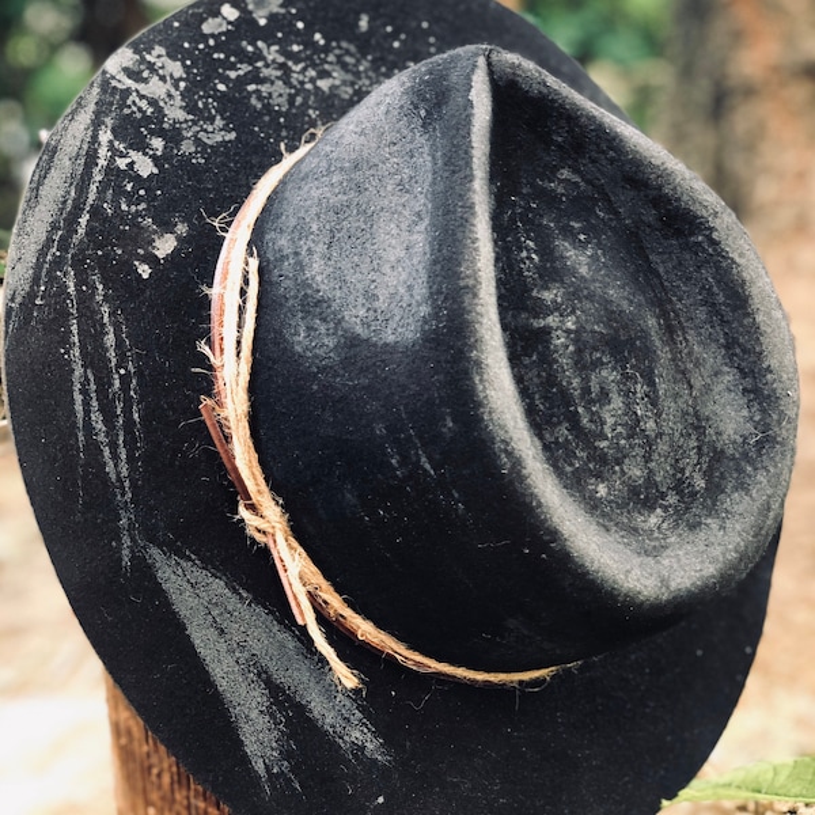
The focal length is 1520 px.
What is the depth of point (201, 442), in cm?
45.2
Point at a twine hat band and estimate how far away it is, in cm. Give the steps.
Position in the image: (254, 480)
Edge pixels: (226, 235), (360, 683)
Size in the image = sqrt((360 - 226)**2 + (683 - 235)**2) = 468 px
True size ~ 13.6 cm
Depth = focal length * true size / size in the image = 1520 * 13.6 / 468 = 44.2 cm
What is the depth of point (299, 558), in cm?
44.5
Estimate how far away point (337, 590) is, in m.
0.452
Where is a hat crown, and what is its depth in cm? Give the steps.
Position in the image: (514, 367)
Edge pixels: (394, 79), (628, 639)
Size in the image = sqrt((628 - 394)**2 + (639 - 79)**2) = 607 px
True size ~ 17.5 cm
Depth = focal length * true size / size in the image = 1520 * 17.5 / 607 = 43.8 cm
